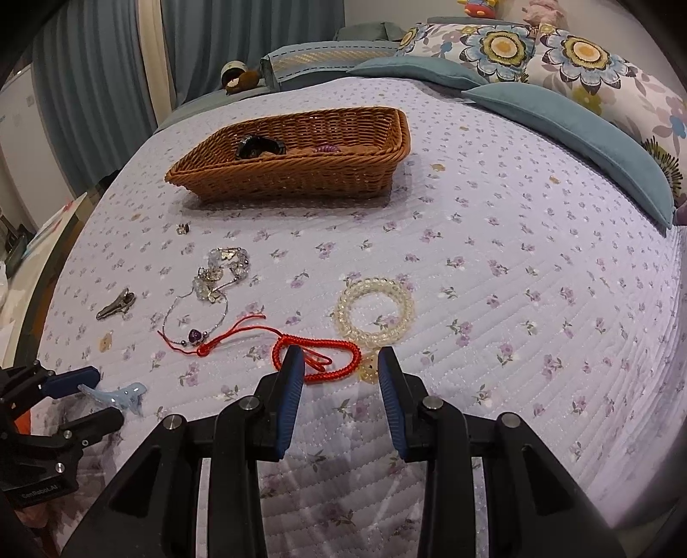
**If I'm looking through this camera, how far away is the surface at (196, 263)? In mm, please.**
About 218 millimeters.

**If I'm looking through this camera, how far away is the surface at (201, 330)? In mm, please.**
About 166 millimeters.

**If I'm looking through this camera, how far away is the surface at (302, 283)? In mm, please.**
About 193 millimeters.

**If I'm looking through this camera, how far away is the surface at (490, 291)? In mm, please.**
About 175 millimeters.

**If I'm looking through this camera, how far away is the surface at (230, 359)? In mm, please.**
About 149 millimeters.

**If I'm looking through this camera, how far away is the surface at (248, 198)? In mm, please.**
About 284 millimeters.

